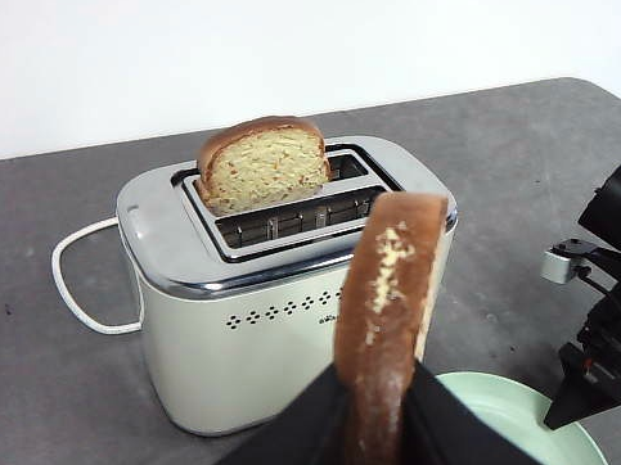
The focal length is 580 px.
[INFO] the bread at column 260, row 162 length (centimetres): 9.7
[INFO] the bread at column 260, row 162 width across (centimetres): 6.4
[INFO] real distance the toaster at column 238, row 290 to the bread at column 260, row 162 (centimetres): 11.8
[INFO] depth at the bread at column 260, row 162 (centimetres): 45.0
